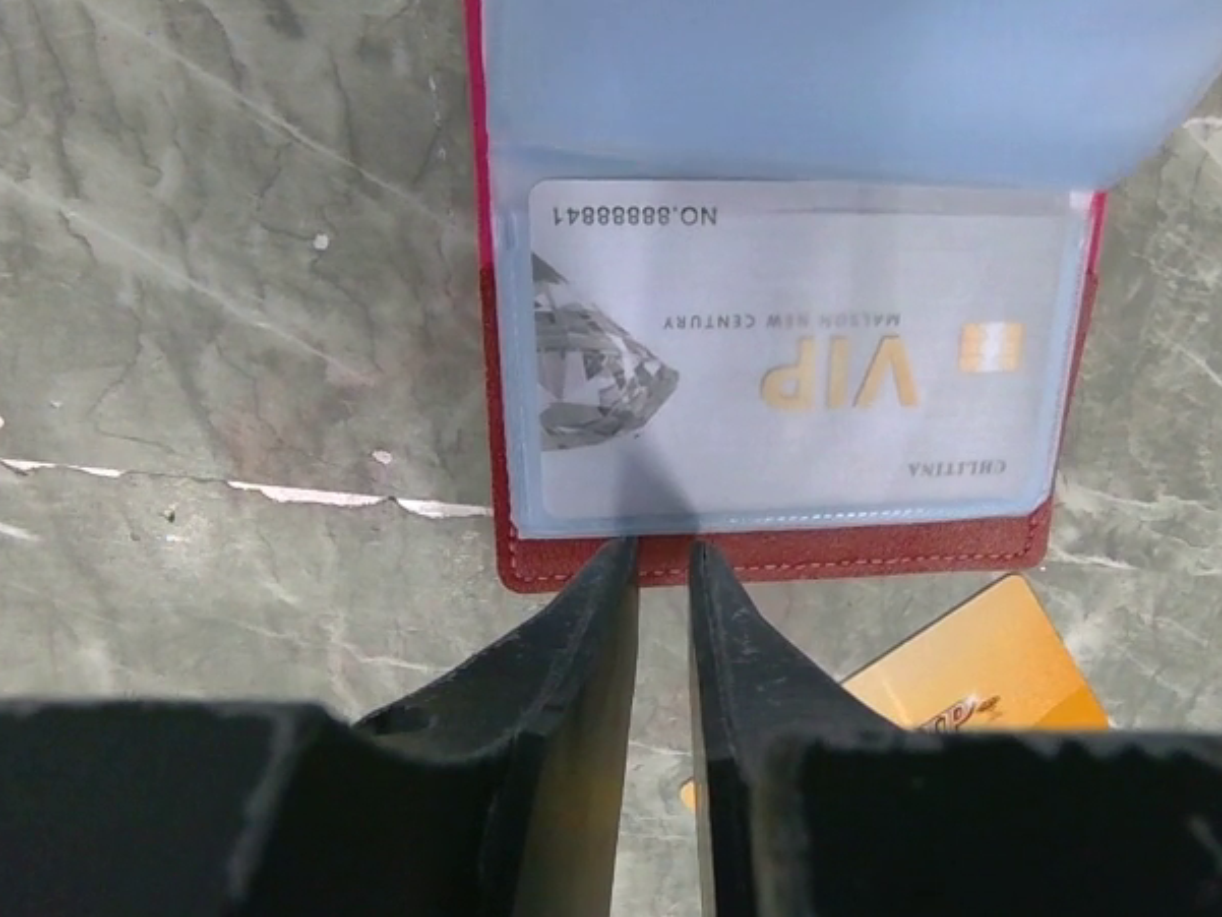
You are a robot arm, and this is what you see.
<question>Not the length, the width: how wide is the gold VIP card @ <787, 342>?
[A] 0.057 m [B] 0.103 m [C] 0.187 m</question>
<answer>A</answer>
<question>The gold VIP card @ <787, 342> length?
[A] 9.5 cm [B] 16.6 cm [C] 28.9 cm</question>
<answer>A</answer>
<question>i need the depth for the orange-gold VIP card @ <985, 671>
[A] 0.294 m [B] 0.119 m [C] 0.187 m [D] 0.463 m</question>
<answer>C</answer>
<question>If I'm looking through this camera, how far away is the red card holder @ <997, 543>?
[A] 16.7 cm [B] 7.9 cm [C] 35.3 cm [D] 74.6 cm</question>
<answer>A</answer>
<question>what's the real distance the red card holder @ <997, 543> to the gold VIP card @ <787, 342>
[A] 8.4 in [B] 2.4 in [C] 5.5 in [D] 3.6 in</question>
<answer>B</answer>
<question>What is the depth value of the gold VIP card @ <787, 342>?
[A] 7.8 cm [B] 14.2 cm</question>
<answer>B</answer>
